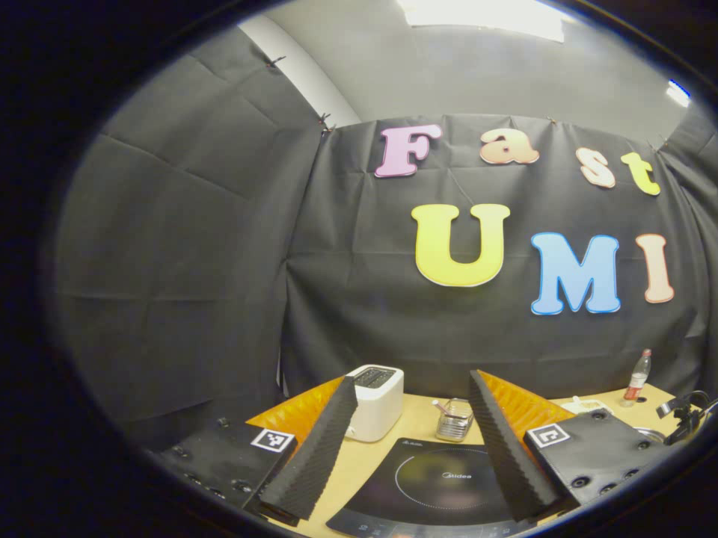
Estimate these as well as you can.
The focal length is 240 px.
Input: From the camera, how far is the point at <432, 272>? No need to be exact.
Output: about 80 centimetres
Input: Find the distance between the point at <364, 264> and the point at <504, 388>. No need to be exact.
Output: about 82 centimetres
Input: From where this photo was taken, how far away is the point at <364, 264>? No need to be exact.
Output: about 91 centimetres
Input: Of the point at <550, 418> and the point at <504, 388>, which sits deeper in the scene?
Output: the point at <504, 388>
Input: Camera distance of the point at <257, 206>? No need to be exact.
Output: about 84 centimetres
Input: In terms of depth, which comes first from the camera: the point at <447, 118> or the point at <580, 177>?
Output: the point at <580, 177>
Input: What distance is there between the point at <257, 206> and the point at <447, 118>? No need to be exact.
Output: about 100 centimetres
Input: need distance the point at <550, 418> to the point at <432, 272>
No need to be exact.
Output: about 76 centimetres
